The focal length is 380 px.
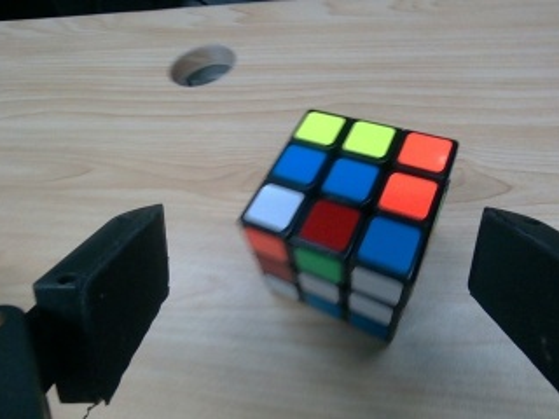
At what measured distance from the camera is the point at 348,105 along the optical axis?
224mm

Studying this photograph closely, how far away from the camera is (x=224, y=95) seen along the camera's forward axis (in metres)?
0.251

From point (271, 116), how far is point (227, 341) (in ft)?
0.442

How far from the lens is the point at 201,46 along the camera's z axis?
0.292 m

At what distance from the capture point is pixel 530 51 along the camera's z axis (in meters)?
0.226

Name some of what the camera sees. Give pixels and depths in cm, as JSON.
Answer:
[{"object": "bench", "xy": [42, 149], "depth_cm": 25.0}]

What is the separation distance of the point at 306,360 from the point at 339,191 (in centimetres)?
7.0

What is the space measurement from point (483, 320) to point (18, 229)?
0.773 ft

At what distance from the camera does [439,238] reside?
0.166 meters

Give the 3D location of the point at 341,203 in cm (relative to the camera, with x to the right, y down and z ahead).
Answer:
(1.9, -0.2, 11.7)

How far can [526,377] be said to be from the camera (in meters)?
0.131

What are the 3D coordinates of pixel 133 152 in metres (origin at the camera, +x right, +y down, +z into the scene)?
(-0.089, -0.035, 0.233)

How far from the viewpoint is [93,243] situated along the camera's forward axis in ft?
0.253

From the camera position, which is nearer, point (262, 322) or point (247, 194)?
point (262, 322)

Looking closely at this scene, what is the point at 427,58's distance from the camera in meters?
0.238

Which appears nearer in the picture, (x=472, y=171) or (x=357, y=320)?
(x=357, y=320)

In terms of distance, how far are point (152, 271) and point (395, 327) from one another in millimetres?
89

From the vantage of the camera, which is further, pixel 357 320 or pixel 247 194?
pixel 247 194
